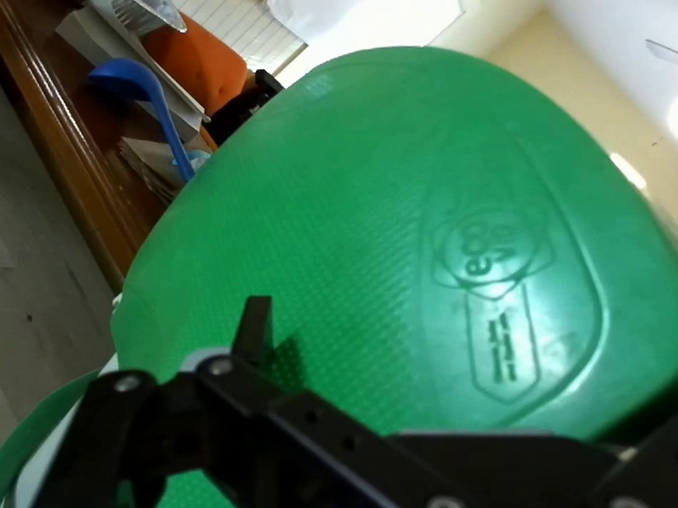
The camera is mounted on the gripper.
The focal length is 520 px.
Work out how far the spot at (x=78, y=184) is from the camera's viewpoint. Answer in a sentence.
The spot at (x=78, y=184) has a depth from the camera of 48.9 cm.
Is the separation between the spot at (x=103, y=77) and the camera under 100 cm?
Yes
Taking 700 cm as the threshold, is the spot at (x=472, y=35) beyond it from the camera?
No
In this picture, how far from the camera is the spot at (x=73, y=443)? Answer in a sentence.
The spot at (x=73, y=443) appears at a camera distance of 8.8 cm.
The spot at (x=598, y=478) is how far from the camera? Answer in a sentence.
The spot at (x=598, y=478) has a depth from the camera of 8.1 cm.
